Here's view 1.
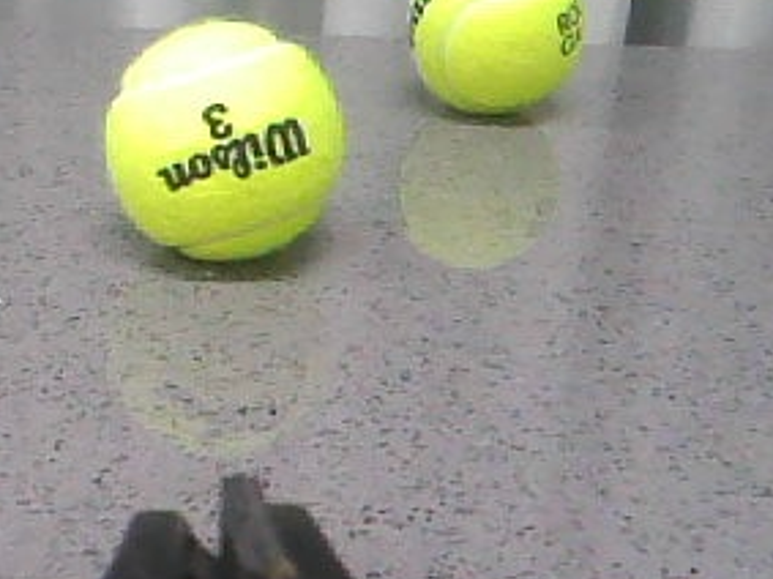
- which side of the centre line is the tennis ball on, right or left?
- left
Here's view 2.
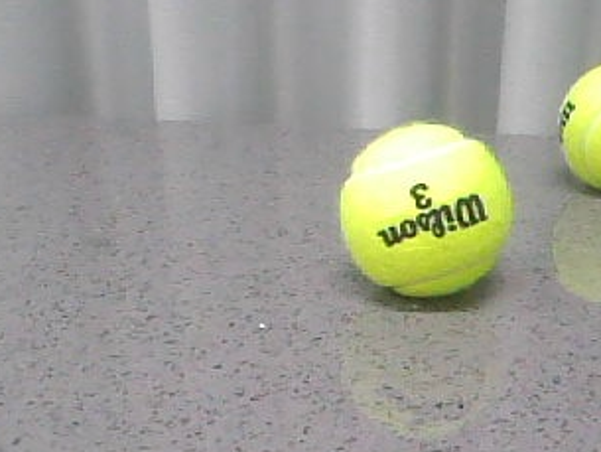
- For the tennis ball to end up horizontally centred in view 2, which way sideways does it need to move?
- left
